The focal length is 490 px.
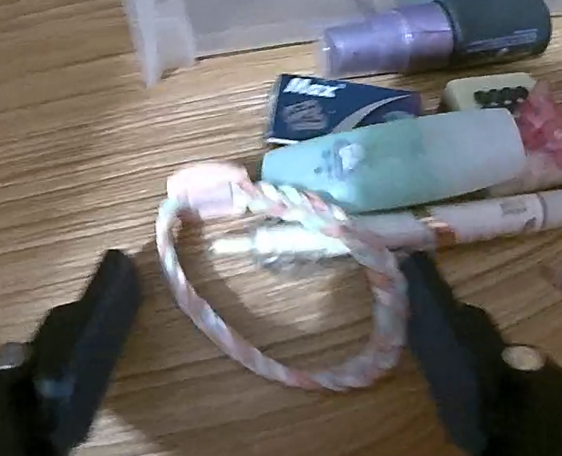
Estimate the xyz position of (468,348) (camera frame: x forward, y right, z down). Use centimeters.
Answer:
(8.2, 3.3, 2.3)

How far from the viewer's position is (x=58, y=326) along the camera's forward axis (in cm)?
8.5

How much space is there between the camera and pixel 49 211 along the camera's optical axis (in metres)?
0.136

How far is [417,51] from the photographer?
5.85 inches

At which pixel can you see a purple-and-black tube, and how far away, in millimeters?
(437, 32), 146 millimeters

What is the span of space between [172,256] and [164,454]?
0.051 meters

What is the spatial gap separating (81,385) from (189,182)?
0.066 m

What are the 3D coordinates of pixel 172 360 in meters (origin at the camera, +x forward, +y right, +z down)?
(0.119, -0.027, 0.034)

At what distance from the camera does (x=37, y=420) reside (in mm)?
70

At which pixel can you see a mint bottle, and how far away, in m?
[389,159], 0.125 m

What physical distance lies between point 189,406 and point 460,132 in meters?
0.099

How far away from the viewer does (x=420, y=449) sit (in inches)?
4.37

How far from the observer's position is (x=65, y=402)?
73 millimetres

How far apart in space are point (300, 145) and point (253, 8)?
0.166ft

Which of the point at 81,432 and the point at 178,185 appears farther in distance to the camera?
the point at 178,185

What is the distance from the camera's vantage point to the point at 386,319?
0.118m

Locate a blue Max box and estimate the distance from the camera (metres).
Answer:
[338, 108], 0.147 metres

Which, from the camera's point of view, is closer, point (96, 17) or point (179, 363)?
point (179, 363)

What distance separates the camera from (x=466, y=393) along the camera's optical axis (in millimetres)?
77

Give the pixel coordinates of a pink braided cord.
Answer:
(294,283)

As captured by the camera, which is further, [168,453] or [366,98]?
[366,98]
